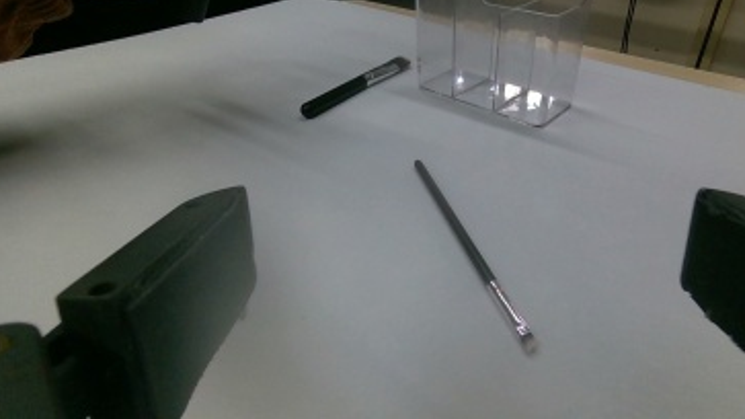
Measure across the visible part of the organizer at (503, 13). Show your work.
Physical span ≈ 13.0 cm
Edge pixels: (418, 33), (578, 53)
Span in the image = sqrt((578 - 418)^2 + (53 - 33)^2) = 161 px
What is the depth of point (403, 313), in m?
0.199
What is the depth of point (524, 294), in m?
0.207
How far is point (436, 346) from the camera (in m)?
0.185
